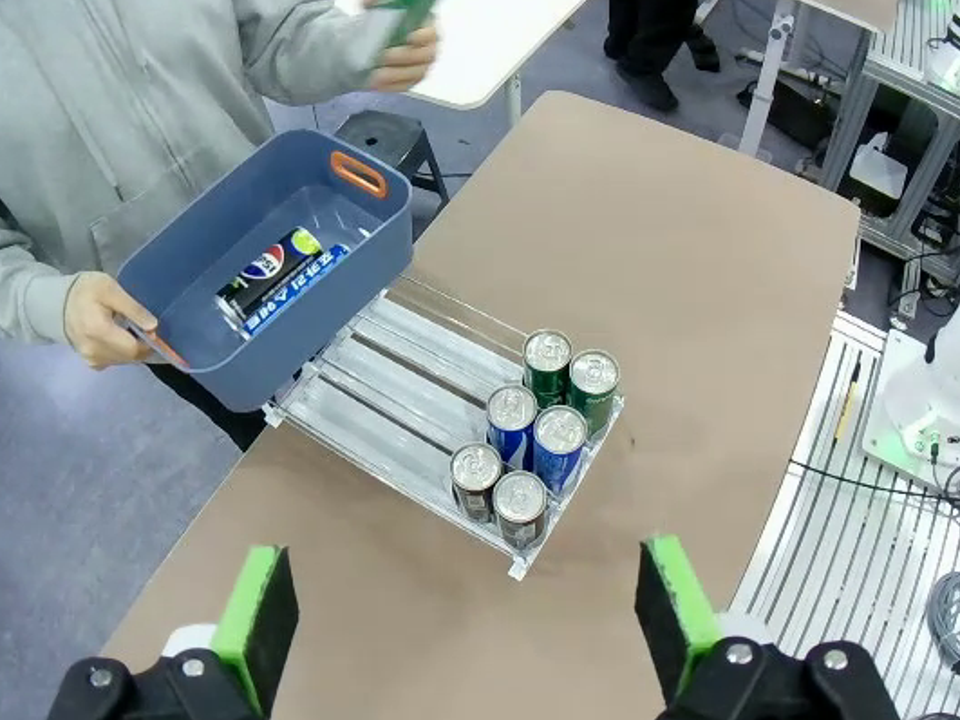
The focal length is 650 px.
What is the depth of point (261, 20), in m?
0.72
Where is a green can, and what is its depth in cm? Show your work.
Pixel: (546, 346)
Edge pixels: (525, 367), (568, 372)
Size in pixels = sqrt((568 - 525)^2 + (372 - 367)^2) = 43 px
Actual size: about 4.5 cm
Distance = focal length * actual size / size in pixels = 650 * 4.5 / 43 = 68.0 cm
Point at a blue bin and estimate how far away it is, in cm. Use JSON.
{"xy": [310, 181], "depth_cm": 76.0}
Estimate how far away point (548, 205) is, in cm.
96.5
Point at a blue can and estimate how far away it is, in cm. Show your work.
Pixel: (559, 431)
Edge pixels: (534, 452), (581, 452)
Size in pixels = 581 - 534 = 47 px
Actual size: about 4.6 cm
Distance = focal length * actual size / size in pixels = 650 * 4.6 / 47 = 63.6 cm
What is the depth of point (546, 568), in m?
0.69
